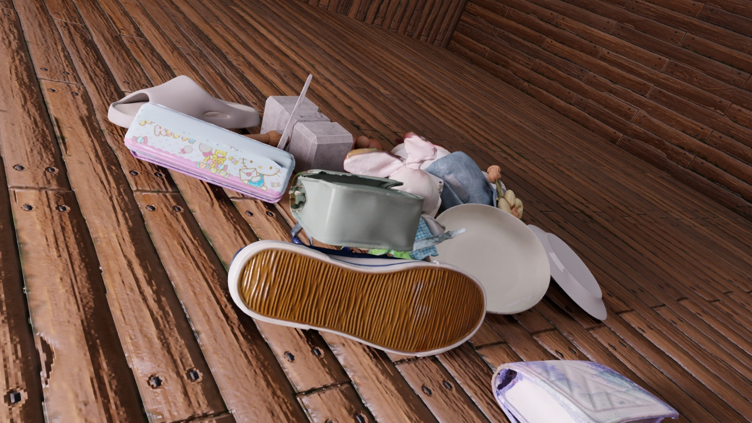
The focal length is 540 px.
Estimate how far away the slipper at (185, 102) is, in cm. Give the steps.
Opposite edges: (108, 111), (258, 113)
True size across the view ≈ 24.1 cm
Apparent size = √((258 - 108)² + (113 - 111)²) = 150 px
Depth = focal length · true size / apparent size = 540 · 24.1 / 150 = 86.8 cm
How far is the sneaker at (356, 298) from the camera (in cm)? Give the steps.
Opposite edges: (227, 282), (484, 318)
True size across the view ≈ 28.8 cm
Apparent size = √((484 - 227)² + (318 - 282)²) = 260 px
Depth = focal length · true size / apparent size = 540 · 28.8 / 260 = 59.8 cm
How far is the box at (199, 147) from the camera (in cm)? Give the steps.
Opposite edges: (130, 124), (289, 179)
True size across the view ≈ 22.6 cm
Apparent size = √((289 - 130)² + (179 - 124)²) = 168 px
Depth = focal length · true size / apparent size = 540 · 22.6 / 168 = 72.6 cm
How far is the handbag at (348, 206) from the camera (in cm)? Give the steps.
Opposite edges: (289, 200), (422, 214)
True size across the view ≈ 14.4 cm
Apparent size = √((422 - 289)² + (214 - 200)²) = 134 px
Depth = focal length · true size / apparent size = 540 · 14.4 / 134 = 58.0 cm
